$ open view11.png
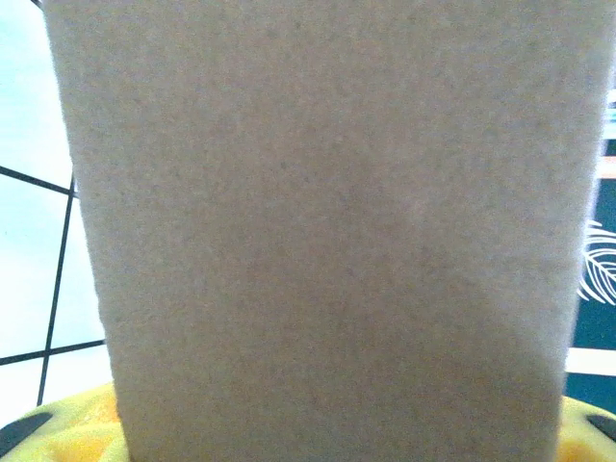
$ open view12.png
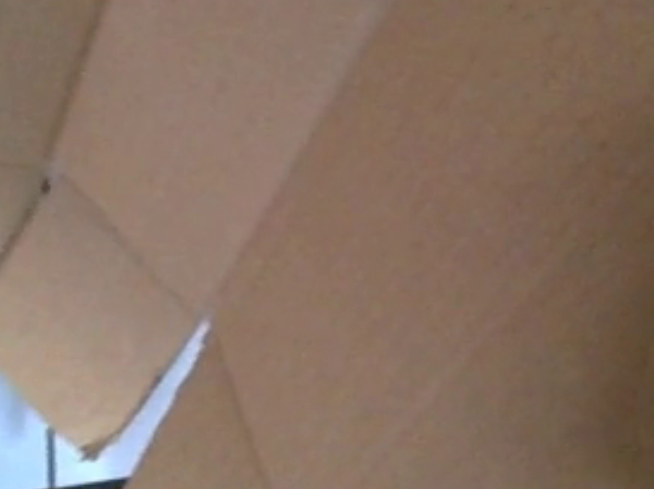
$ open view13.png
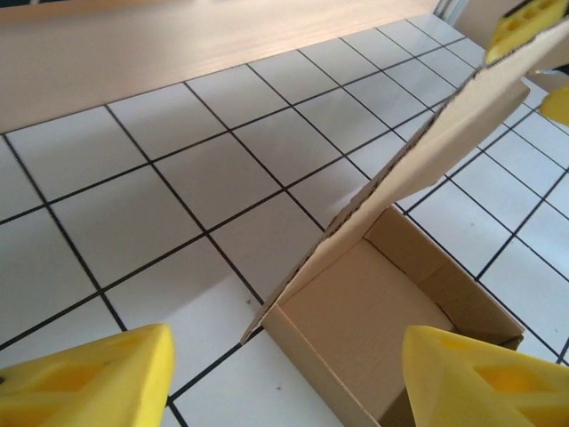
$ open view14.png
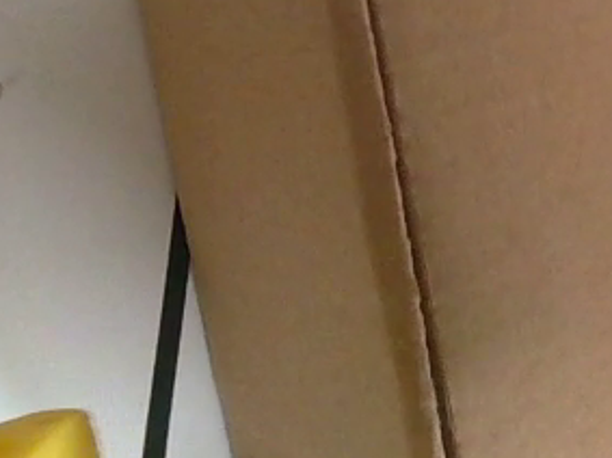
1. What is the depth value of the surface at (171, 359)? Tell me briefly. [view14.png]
13.9 centimetres or so.
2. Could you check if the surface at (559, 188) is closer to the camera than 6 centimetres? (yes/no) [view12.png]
no
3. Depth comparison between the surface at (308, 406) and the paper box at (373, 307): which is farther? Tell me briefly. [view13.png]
Looks like the paper box at (373, 307).
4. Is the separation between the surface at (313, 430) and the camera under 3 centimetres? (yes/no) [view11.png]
no
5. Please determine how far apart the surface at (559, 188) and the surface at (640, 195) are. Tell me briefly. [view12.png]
About 1.2 centimetres.
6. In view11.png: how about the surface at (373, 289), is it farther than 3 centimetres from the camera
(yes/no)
yes
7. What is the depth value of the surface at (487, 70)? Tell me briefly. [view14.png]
Estimated at 11.0 centimetres.
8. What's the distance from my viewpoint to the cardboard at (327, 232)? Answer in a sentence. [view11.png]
The depth is 5.1 centimetres.
